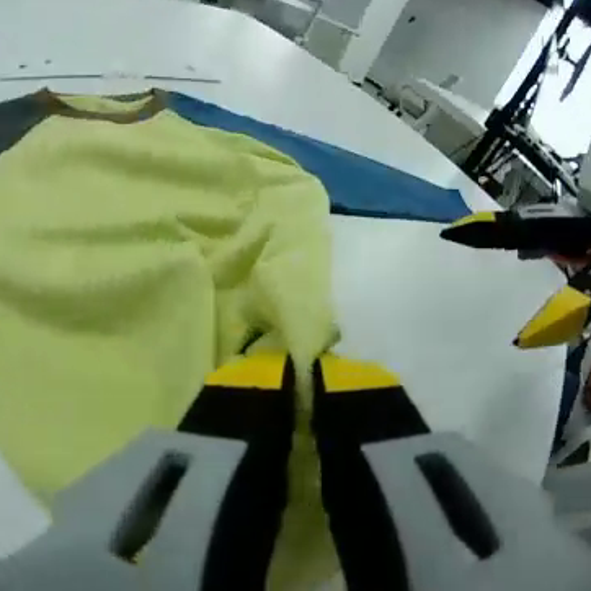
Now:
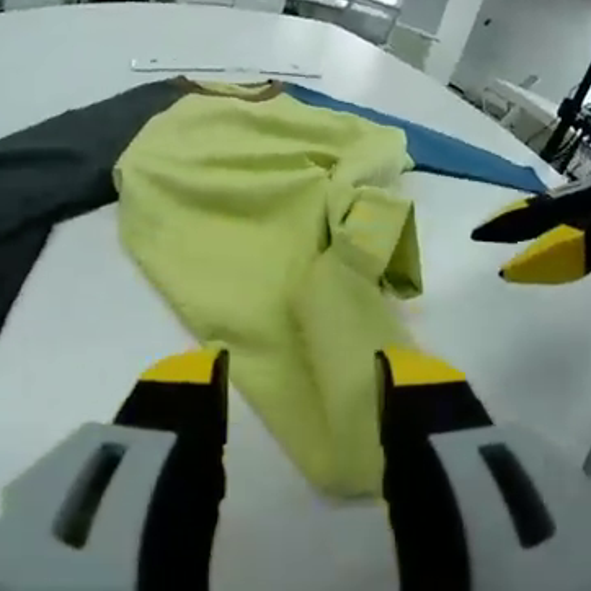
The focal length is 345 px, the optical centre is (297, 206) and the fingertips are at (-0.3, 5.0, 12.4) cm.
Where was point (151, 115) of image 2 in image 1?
out of view
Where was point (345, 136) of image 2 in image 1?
[231, 172]
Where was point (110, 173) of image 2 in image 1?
out of view
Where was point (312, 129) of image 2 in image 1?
[190, 164]
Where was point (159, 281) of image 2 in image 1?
out of view
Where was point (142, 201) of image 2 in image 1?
out of view
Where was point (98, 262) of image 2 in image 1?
out of view
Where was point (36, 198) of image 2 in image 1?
out of view
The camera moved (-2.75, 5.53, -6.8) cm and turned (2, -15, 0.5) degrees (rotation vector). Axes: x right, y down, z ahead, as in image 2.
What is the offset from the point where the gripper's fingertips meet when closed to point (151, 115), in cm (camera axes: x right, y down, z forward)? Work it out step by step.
Match in image 1: out of view, so can't triangulate
Estimated depth: about 29.8 cm
Right of the camera: about -13.9 cm
Down from the camera: about -8.7 cm
Offset = (right, down, depth) - fingertips = (-13.9, -8.7, 29.8) - (-0.3, 5.0, 12.4) = (-13.6, -13.7, 17.4) cm
Is that point where the fingertips would close? no
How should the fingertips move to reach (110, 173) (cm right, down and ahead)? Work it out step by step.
Match in image 1: out of view, so can't triangulate
Estimated depth: about 22.0 cm
Right of the camera: about -13.4 cm
Down from the camera: about -2.4 cm
Offset = (right, down, depth) - fingertips = (-13.4, -2.4, 22.0) - (-0.3, 5.0, 12.4) = (-13.1, -7.4, 9.6) cm
Is that point where the fingertips would close? no
